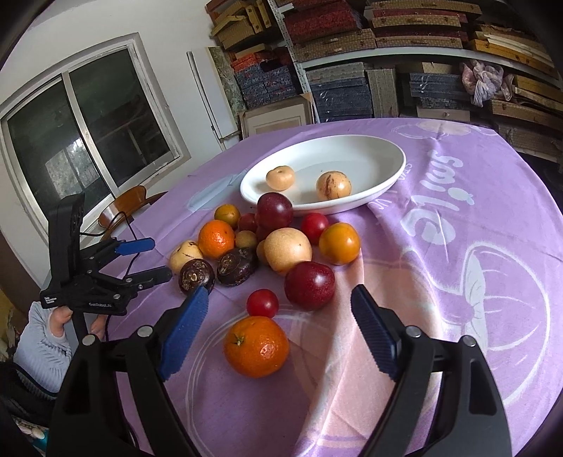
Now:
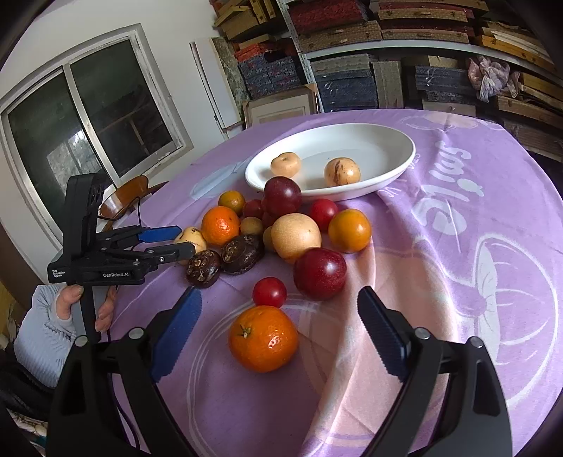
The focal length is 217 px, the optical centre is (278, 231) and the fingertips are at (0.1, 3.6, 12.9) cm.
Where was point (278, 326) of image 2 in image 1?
[270, 334]
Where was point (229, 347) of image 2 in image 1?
[225, 354]
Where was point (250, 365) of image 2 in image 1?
[243, 371]
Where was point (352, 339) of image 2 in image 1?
[341, 347]
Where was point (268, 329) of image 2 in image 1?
[260, 338]
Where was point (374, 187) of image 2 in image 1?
[365, 200]
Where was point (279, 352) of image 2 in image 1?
[271, 359]
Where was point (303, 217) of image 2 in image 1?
[294, 231]
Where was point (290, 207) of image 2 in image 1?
[282, 222]
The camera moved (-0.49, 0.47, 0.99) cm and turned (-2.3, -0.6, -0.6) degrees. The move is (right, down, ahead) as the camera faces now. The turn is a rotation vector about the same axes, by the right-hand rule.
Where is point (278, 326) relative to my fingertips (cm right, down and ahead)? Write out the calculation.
Match in image 1: (270, 334)
Lens distortion: small
With the camera's turn undone = (270, 334) rotated by (2.3, 0.6, 0.6) degrees = (271, 323)
Shift in x = 271 - 278 = -7 px, too small to triangulate
Depth by eye ~ 12.5 cm
Right of the camera ~ 0.0 cm
Down from the camera ~ 5.8 cm
From the fingertips = (right, down, depth) - fingertips = (0.0, 5.8, 12.5) - (0.1, 3.6, 12.9) = (-0.1, 2.2, -0.4) cm
Is that point where the fingertips would close? no
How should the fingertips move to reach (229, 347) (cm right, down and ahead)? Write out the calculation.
Match in image 1: (225, 354)
Lens distortion: too large to triangulate
Depth by eye ~ 12.4 cm
Right of the camera ~ -3.2 cm
Down from the camera ~ 7.5 cm
From the fingertips = (right, down, depth) - fingertips = (-3.2, 7.5, 12.4) - (0.1, 3.6, 12.9) = (-3.3, 3.9, -0.5) cm
Is that point where the fingertips would close? no
